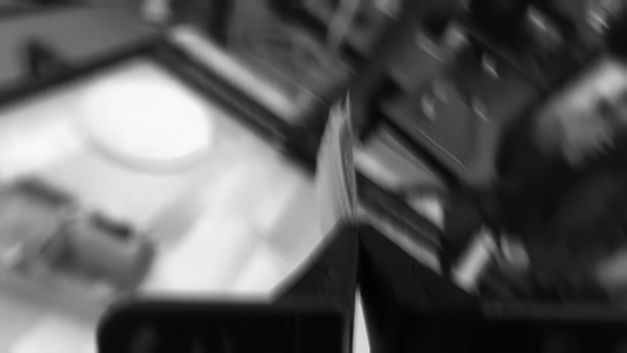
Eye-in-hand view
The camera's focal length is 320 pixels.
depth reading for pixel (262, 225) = 0.497 m
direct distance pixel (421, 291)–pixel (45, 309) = 0.390 m
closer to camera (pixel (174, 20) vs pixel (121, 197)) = pixel (121, 197)
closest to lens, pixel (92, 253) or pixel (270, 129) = pixel (92, 253)
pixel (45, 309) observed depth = 0.306 m
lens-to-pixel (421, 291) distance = 0.061 m
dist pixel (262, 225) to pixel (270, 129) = 0.217 m
